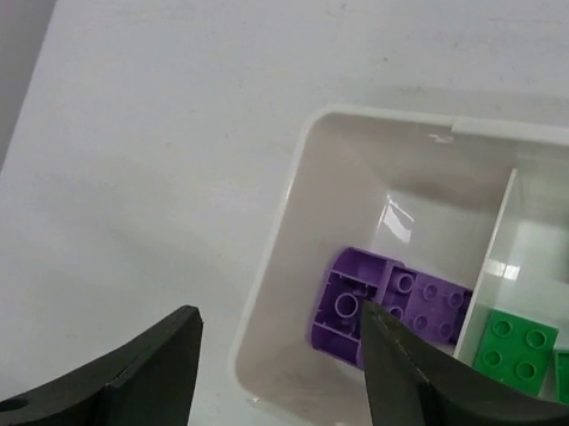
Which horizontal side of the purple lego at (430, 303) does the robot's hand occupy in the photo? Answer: left
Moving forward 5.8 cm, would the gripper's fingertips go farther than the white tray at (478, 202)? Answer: Nope.
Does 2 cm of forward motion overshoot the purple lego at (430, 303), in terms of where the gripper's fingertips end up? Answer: Nope.
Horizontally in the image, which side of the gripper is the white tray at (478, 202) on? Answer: right
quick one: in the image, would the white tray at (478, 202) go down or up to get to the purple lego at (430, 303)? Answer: down
